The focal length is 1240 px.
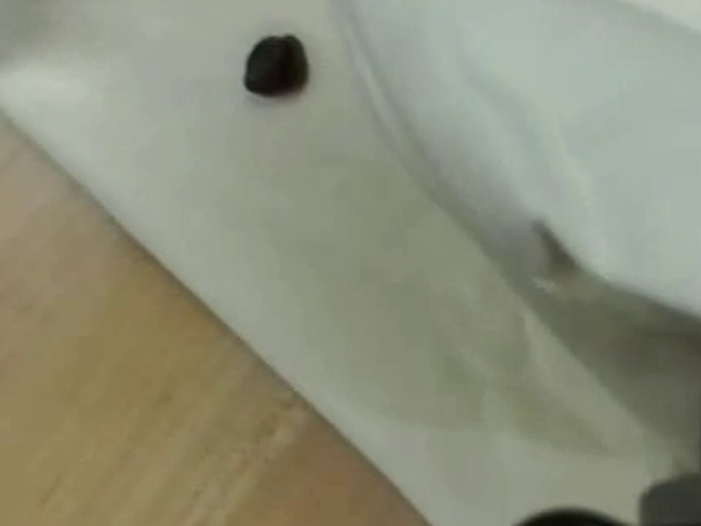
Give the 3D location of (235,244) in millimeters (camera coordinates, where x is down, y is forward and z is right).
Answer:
(-4, 271, -23)

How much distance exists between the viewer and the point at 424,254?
274mm

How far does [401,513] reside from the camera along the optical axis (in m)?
0.28

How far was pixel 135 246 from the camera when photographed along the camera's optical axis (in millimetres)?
270

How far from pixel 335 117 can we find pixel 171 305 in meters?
0.05

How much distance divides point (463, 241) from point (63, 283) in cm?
8.4

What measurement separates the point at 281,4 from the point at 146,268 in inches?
2.43

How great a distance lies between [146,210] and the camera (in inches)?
10.58

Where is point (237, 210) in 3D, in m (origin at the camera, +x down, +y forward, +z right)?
(-0.011, 0.270, -0.023)

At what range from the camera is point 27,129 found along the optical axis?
0.873ft

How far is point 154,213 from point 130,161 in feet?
0.04

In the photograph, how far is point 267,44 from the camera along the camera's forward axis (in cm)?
26.6

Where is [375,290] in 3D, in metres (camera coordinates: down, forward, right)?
(0.006, 0.274, 0.006)

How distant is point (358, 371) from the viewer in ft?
0.91

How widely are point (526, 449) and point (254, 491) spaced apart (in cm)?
6.1

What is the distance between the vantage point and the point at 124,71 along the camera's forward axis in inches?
10.49

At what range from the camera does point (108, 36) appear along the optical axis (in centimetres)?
26.5
